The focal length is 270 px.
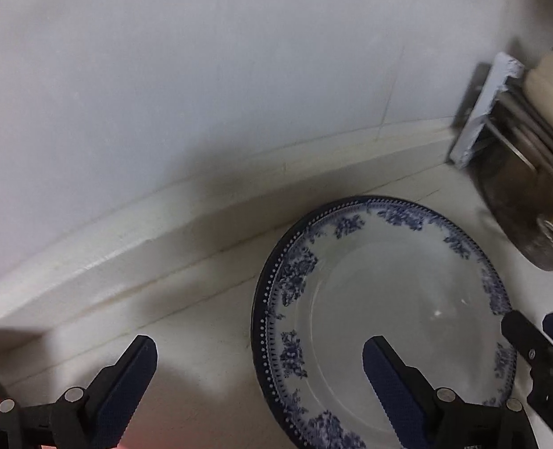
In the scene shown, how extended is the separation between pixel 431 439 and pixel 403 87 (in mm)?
226

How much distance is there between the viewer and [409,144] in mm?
232

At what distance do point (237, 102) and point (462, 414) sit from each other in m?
0.161

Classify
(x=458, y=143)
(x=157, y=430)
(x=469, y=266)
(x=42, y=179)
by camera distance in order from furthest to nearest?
(x=458, y=143)
(x=469, y=266)
(x=157, y=430)
(x=42, y=179)

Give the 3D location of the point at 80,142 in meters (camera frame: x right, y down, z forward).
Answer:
(-0.089, -0.042, 0.100)

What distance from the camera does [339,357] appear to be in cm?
15.5

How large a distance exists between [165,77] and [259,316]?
0.138 meters

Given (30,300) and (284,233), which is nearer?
(30,300)

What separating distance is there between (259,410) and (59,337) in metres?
0.156

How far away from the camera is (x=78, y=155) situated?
0.103 m

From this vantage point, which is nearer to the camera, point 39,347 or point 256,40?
point 256,40

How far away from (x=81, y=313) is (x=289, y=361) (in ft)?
0.495

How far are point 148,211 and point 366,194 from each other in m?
0.185

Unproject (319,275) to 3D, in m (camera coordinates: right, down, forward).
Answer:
(0.029, 0.034, 0.183)

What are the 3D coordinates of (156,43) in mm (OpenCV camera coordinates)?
(-48, -79, 89)

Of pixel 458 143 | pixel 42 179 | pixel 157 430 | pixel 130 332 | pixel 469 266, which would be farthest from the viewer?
pixel 458 143

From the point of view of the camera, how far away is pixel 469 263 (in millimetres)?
194

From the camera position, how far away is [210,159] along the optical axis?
153mm

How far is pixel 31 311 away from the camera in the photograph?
0.407 ft

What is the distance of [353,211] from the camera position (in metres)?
0.212

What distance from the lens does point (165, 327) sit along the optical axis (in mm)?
160

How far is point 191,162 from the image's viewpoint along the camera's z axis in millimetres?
147
